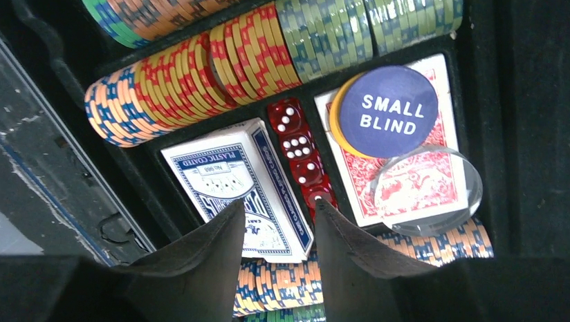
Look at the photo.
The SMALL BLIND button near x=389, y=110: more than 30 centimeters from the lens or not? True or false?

false

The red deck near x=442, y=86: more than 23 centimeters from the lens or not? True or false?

false

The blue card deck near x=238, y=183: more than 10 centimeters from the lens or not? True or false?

true

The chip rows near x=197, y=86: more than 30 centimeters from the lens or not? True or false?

false

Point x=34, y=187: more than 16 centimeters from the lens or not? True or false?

true

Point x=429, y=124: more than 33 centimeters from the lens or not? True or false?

false

